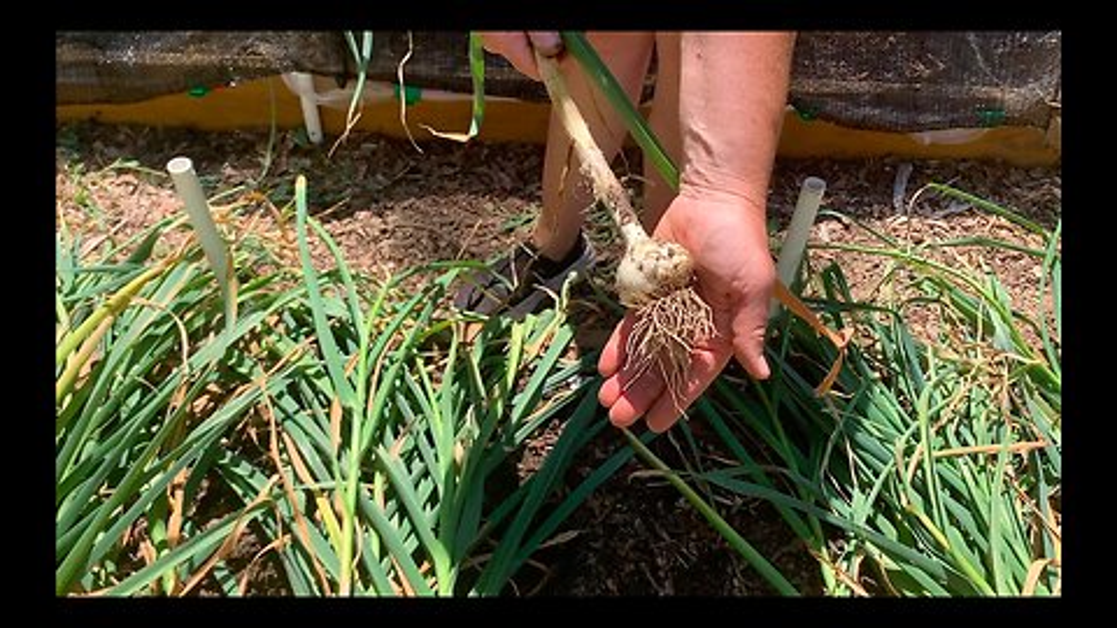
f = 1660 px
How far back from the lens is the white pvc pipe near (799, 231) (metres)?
2.02
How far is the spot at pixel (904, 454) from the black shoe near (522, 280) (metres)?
0.57
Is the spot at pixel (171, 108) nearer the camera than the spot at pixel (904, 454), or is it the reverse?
spot at pixel (904, 454)
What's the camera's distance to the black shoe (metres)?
2.25
